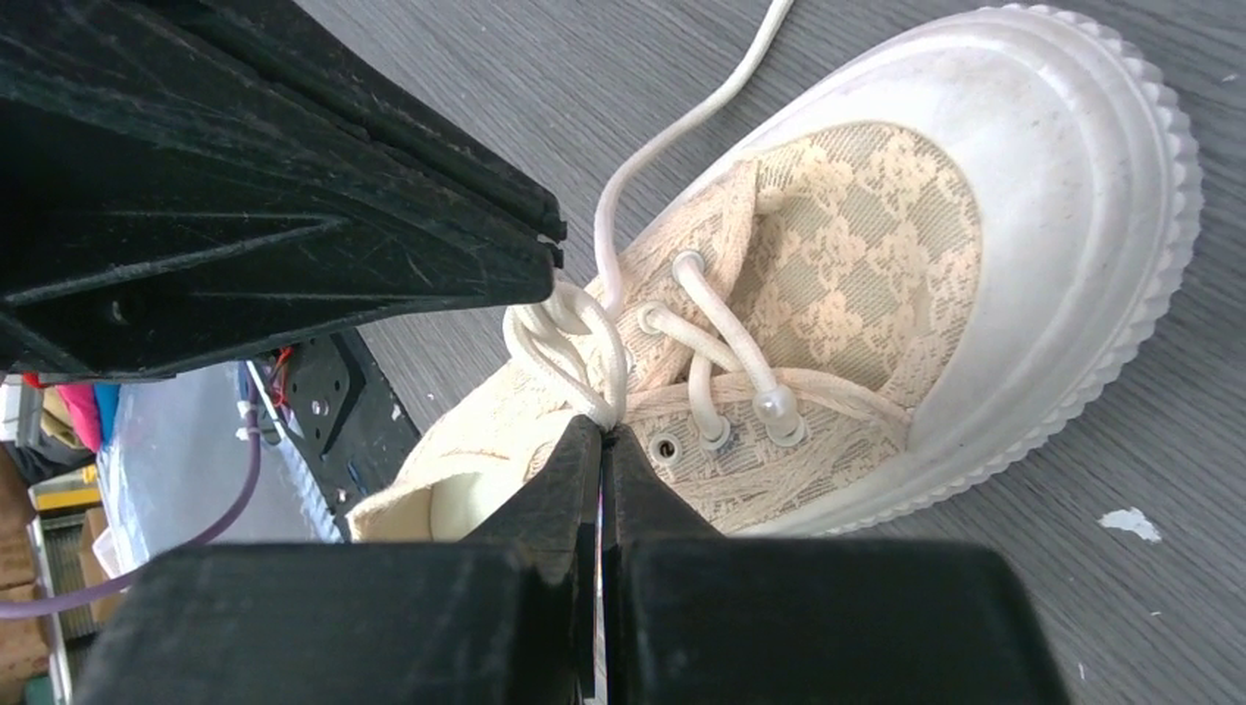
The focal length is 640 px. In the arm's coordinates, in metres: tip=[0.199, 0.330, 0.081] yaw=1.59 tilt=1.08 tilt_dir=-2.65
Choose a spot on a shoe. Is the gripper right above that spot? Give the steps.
Shoe: pixel (923, 250)
Where the gripper would land: (746, 421)
Error right in the image ≈ 0.065 m
Error up in the image ≈ 0.039 m
Image right, in the arm's axes = (cos(yaw), sin(yaw)) = (cos(1.59), sin(1.59)) = (-0.019, 1.000)
Image up, in the arm's axes = (-sin(yaw), cos(yaw)) = (-1.000, -0.019)
Move = error right × image right + error up × image up = 0.065 × (-0.019, 1.000) + 0.039 × (-1.000, -0.019) = (-0.040, 0.064) m
Goal = tip + move = (0.199, 0.330) + (-0.040, 0.064) = (0.159, 0.394) m
Distance to move = √((-0.040)² + 0.064²) = 0.075 m
Lined up (within 0.02 m)? 0.075 ≥ 0.02, so no
